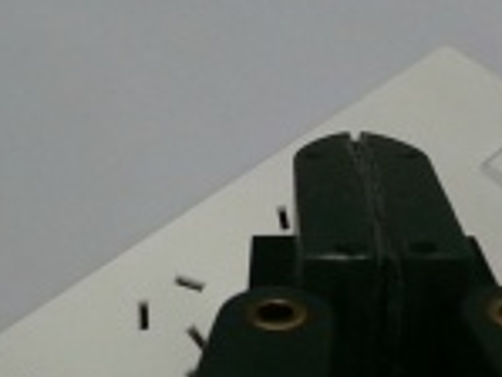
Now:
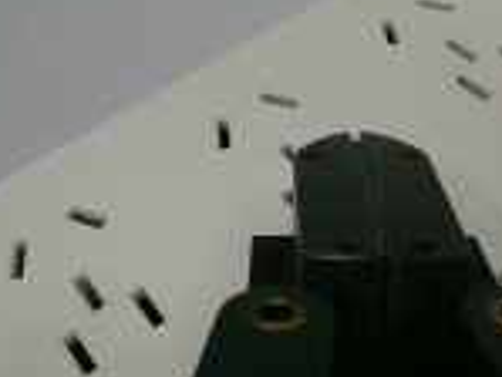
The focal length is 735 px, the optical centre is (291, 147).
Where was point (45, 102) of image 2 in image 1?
[4, 253]
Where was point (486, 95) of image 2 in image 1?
hidden
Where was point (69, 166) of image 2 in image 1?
[19, 344]
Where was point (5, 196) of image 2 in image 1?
out of view
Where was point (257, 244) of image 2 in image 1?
on the gripper
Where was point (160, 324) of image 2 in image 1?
out of view
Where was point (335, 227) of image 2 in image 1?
on the gripper
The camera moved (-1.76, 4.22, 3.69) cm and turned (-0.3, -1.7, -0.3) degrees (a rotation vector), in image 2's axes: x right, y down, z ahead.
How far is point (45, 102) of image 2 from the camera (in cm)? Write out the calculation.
Same point in image 1: (4, 253)
Lens distortion: small
With the camera's turn undone = (4, 253) rotated by (0.3, 1.7, 0.3) degrees = (29, 246)
Shift in y = 246 - 102 = 144 px
Pixels from centre = 246 - 147 = 99 px
Depth = (focal length × move down - pixels from centre × move ahead) / shift = (735 × 4.22 - 99 × 3.69) / 144 = (3101.7 - 365.31) / 144 = 2736.39 / 144 = 19.0 cm
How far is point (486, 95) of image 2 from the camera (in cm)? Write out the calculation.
Same point in image 1: hidden, so can't triangulate
Depth ≈ 14.2 cm
